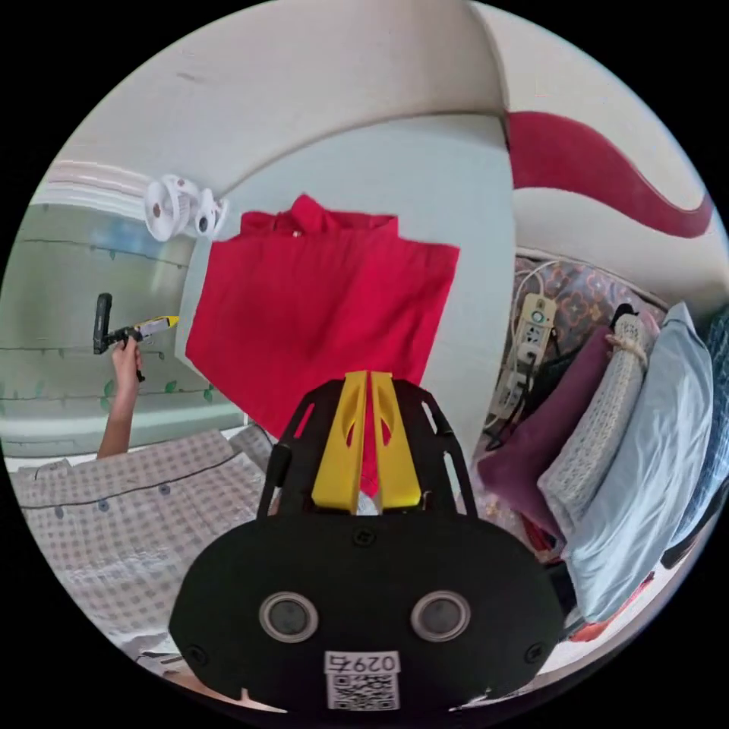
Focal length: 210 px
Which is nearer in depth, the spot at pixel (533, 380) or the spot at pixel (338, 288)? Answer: The spot at pixel (338, 288).
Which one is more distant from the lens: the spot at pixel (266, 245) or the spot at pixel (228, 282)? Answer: The spot at pixel (228, 282).
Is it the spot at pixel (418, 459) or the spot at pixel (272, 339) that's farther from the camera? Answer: The spot at pixel (272, 339).
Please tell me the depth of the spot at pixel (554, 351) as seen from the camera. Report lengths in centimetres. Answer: 34.6 cm.
